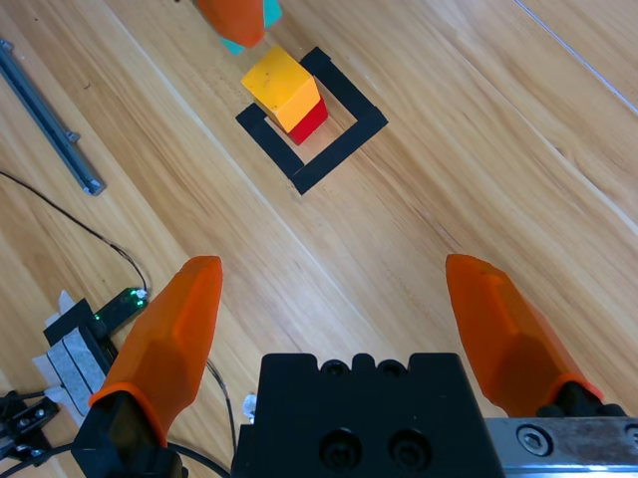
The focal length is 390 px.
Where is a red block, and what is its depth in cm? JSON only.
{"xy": [313, 119], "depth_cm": 34.0}
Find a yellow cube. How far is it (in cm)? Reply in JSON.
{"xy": [284, 90], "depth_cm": 28.4}
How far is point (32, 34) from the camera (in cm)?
41.7
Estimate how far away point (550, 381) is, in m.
0.093
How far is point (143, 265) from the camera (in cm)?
37.6
